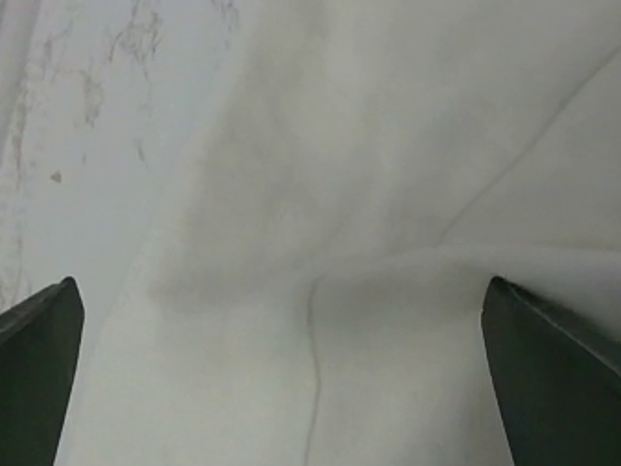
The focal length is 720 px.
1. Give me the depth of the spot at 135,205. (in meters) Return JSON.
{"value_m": 0.284}
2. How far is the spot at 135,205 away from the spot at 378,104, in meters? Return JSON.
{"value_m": 0.126}
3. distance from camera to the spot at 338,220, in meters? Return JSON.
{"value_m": 0.203}
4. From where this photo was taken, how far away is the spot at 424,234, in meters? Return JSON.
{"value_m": 0.181}
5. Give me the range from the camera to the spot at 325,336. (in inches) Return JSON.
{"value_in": 8.0}
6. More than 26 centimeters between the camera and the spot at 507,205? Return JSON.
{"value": false}
